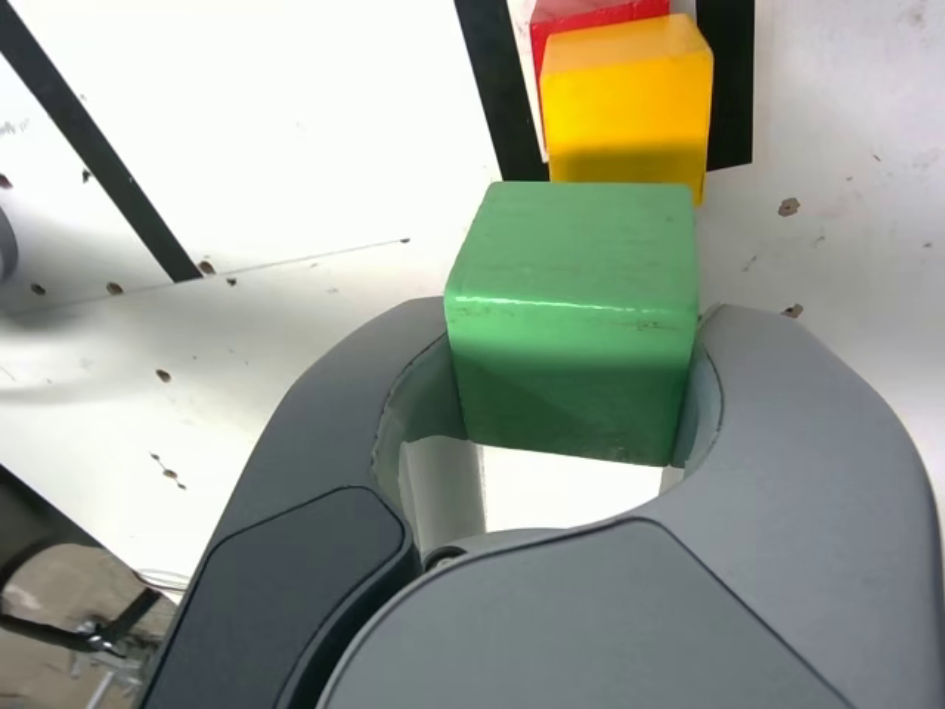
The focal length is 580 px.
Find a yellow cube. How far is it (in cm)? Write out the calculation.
Position in the image: (628, 84)
Endpoints: (542, 97), (708, 110)
Size in pixels = √((708 − 542)² + (110 − 97)²) = 167 px
Real size ≈ 4.0 cm
Depth = focal length × real size / size in pixels = 580 × 4.0 / 167 = 13.9 cm
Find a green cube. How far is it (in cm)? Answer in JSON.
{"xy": [572, 296], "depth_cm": 9.1}
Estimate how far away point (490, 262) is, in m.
0.10
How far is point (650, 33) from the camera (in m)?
0.15
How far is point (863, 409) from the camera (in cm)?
7.4
